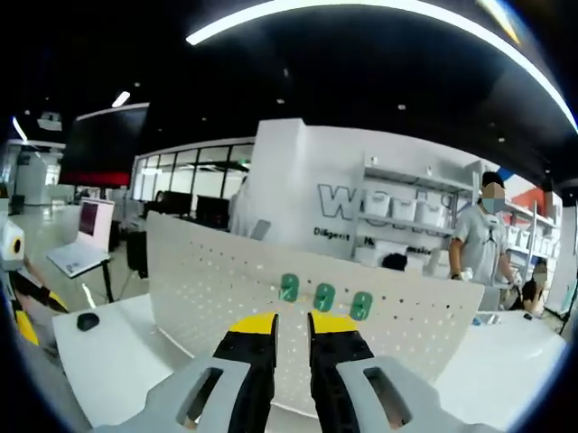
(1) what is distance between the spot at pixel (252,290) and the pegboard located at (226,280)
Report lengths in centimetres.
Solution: 5.4 cm.
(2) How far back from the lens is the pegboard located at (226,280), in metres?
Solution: 0.303 m.
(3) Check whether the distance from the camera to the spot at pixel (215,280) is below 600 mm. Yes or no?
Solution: Yes.
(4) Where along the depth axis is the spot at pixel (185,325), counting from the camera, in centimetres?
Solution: 36.1 cm.
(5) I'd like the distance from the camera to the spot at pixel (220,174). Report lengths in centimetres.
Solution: 392.6 cm.
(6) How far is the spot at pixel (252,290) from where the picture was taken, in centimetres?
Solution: 28.5 cm.
